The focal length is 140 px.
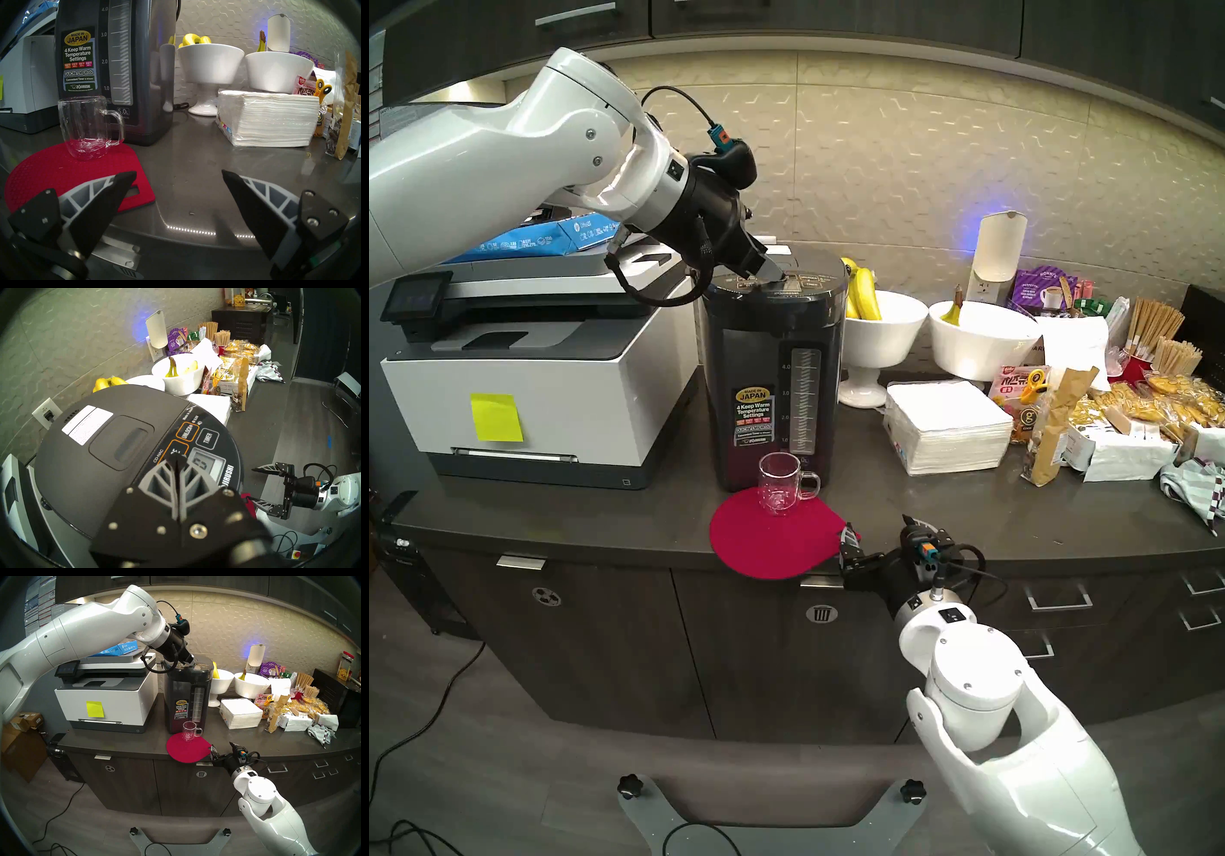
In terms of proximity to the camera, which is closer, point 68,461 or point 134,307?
point 68,461

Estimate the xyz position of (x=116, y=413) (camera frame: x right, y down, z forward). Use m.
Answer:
(-0.079, -0.017, 0.167)

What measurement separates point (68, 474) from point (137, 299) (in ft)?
2.120

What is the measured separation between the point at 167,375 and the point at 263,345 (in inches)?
27.00

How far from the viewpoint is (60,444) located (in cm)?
15.3

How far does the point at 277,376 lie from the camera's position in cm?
66.1

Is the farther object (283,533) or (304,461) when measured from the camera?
(304,461)

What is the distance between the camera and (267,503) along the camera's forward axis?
0.309 m

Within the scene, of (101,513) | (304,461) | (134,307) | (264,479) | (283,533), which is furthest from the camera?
(304,461)

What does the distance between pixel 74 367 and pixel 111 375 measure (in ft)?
0.463

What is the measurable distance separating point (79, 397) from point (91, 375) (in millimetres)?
88

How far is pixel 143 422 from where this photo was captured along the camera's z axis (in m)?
0.154

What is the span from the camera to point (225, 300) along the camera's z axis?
3.137ft

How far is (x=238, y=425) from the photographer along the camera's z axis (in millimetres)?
544

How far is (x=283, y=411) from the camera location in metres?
0.544

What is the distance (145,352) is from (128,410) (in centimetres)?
53.4

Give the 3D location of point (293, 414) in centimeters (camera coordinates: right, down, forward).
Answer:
(145.9, -16.2, 158.8)

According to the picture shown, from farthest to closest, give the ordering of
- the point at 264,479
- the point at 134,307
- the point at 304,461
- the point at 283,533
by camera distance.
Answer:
the point at 304,461 > the point at 283,533 > the point at 134,307 > the point at 264,479

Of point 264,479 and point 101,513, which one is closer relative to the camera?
point 101,513

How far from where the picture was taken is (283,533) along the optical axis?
0.783 meters

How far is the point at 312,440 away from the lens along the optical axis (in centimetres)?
131.0

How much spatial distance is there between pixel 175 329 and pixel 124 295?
0.307 metres

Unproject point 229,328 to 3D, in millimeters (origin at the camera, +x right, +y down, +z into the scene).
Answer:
(324, -645, 818)
